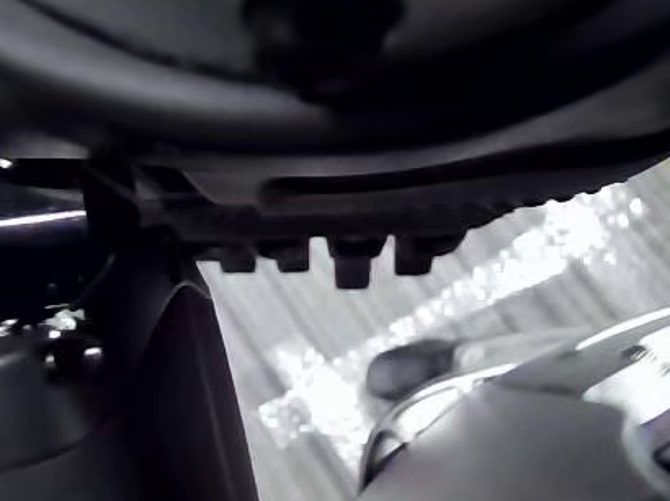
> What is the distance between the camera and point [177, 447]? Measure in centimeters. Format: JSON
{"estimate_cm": 5.1}
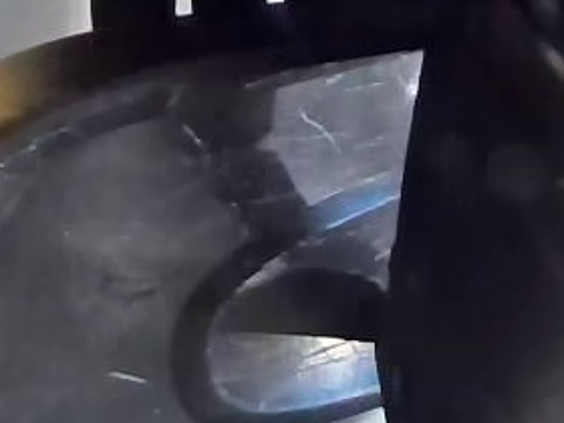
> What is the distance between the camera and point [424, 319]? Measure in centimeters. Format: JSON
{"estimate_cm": 7.9}
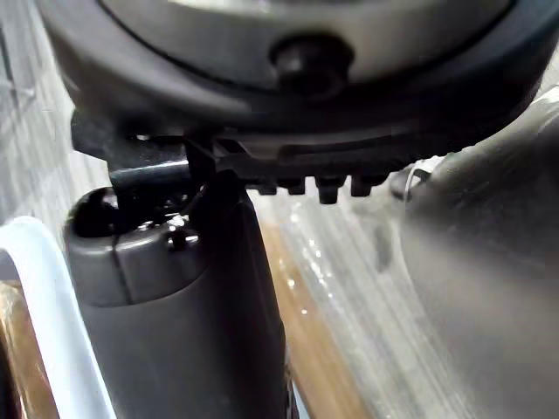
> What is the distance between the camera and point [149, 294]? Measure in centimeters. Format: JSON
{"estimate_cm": 4.8}
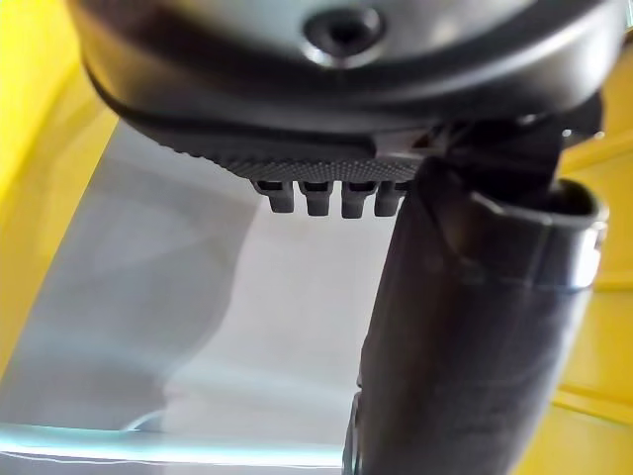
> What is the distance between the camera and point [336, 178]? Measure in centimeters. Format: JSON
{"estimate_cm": 7.9}
